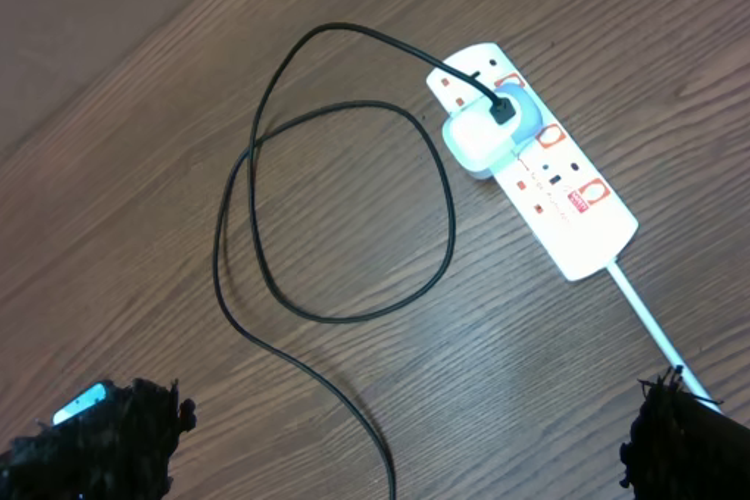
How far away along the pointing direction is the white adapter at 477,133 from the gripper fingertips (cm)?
Roughly 27.4 cm
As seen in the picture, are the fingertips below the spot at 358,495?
No
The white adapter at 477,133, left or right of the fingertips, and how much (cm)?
Right: 4.7 cm
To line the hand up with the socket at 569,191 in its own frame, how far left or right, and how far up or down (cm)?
Right: 11.6 cm / down: 4.7 cm
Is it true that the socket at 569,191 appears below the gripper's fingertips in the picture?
No
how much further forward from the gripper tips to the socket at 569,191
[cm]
Roughly 26.2 cm
